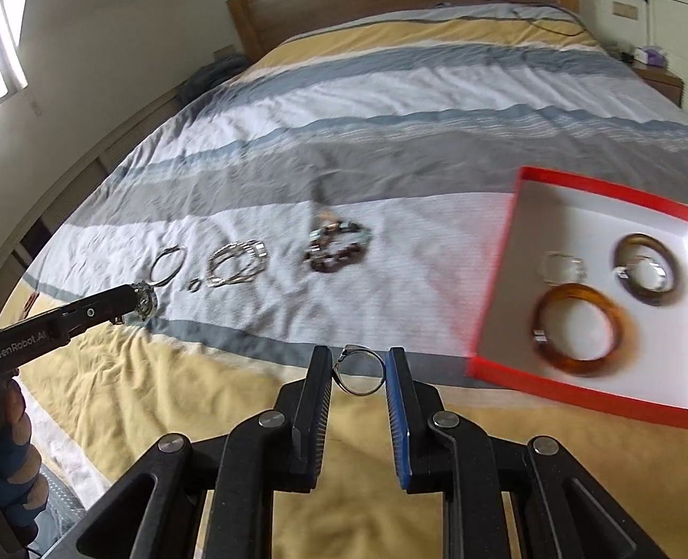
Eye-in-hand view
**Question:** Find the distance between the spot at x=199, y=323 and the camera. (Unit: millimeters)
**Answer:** 311 millimeters.

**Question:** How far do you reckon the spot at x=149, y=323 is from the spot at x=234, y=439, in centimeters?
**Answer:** 33.9 centimeters.

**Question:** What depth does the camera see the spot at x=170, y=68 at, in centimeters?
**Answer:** 152.7 centimeters.

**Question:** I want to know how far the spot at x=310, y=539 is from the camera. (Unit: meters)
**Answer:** 0.163 meters.

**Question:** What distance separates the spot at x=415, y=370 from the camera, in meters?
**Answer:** 0.226 meters.

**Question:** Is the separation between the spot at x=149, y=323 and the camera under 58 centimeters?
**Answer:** Yes.

